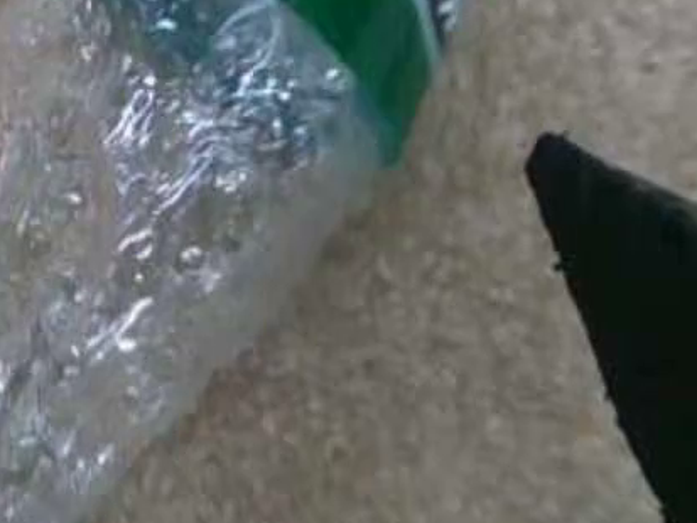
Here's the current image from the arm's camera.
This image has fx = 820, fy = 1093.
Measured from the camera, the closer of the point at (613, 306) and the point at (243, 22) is the point at (613, 306).
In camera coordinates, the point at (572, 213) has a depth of 13.3 centimeters.
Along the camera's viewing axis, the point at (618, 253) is 12.3 centimeters out.
